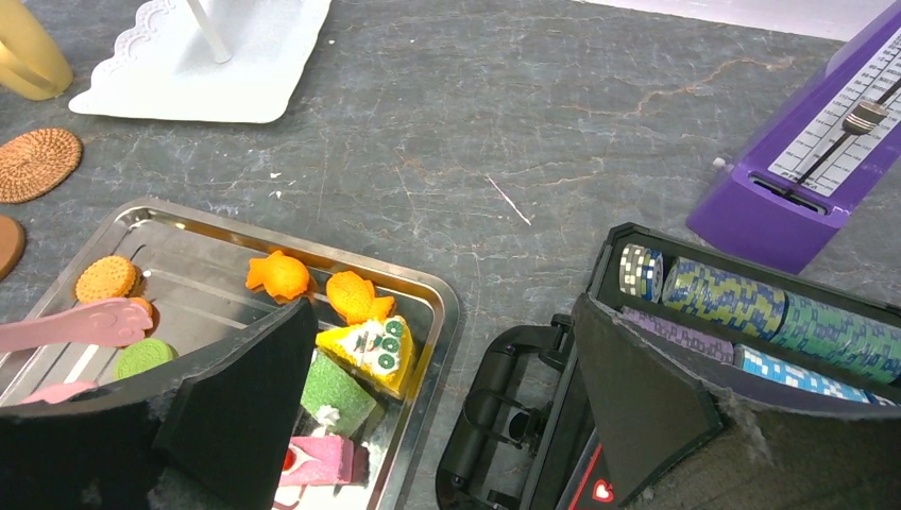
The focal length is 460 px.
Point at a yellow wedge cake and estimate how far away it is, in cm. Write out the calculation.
Pixel: (370, 345)
Edge pixels: (357, 370), (395, 315)
Apparent size = √((395 - 357)² + (370 - 315)²) = 67 px
True size ≈ 4.6 cm
Depth = focal length × true size / apparent size = 460 × 4.6 / 67 = 31.6 cm
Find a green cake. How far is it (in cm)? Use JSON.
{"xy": [333, 390], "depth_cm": 30.2}
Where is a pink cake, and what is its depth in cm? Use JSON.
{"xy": [320, 456], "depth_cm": 29.4}
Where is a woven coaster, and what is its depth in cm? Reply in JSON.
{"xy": [41, 154], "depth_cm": 48.0}
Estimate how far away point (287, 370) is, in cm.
12.0
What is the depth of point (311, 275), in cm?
39.6
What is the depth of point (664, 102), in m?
0.47
